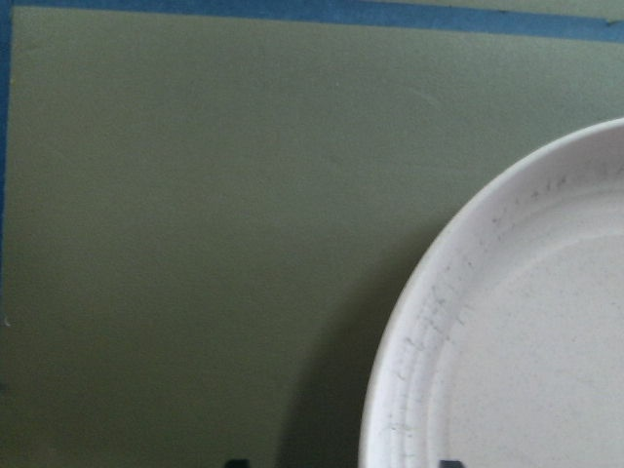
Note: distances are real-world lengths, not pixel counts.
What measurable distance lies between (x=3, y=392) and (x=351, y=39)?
17.8 cm

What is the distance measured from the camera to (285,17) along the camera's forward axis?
17.3cm

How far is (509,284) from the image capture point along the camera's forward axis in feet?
0.561

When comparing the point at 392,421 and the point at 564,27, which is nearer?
the point at 392,421

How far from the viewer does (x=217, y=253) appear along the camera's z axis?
0.165m

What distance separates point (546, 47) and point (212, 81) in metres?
0.135

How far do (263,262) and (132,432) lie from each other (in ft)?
0.244

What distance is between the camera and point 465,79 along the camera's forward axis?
0.180m

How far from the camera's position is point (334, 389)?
16.6cm

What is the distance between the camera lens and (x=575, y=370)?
0.568 ft

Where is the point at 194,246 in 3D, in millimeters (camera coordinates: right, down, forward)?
(-43, 3, 164)

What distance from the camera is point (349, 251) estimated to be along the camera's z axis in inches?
6.70

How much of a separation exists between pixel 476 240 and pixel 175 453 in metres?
0.130

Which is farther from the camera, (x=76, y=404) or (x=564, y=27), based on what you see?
(x=564, y=27)

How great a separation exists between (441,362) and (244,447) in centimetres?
7.7

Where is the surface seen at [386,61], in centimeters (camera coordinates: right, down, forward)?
(2.9, -6.8, 17.6)

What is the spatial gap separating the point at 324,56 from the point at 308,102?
19mm

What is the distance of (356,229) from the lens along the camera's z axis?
17.1 cm

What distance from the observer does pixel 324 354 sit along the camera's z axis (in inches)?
6.57

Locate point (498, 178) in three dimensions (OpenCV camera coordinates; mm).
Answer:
(66, -20, 160)

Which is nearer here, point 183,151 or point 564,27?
point 183,151
